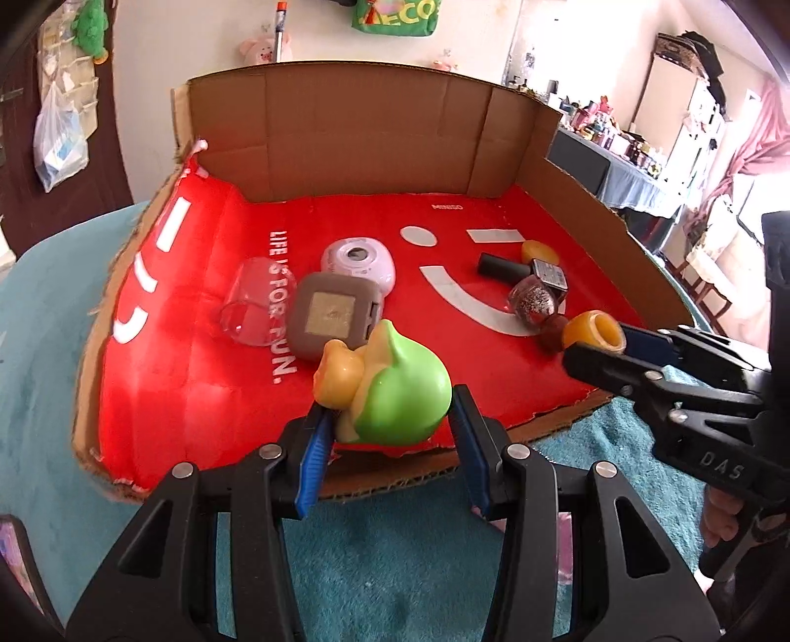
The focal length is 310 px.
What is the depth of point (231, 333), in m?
0.154
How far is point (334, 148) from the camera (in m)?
0.249
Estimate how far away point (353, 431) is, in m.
0.094
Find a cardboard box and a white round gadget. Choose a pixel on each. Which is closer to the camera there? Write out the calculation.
Cardboard box: pixel (289, 130), depth ≈ 22.2 cm
White round gadget: pixel (355, 257), depth ≈ 18.8 cm
Comparison: 18.8 < 22.2
Closer to the camera: white round gadget
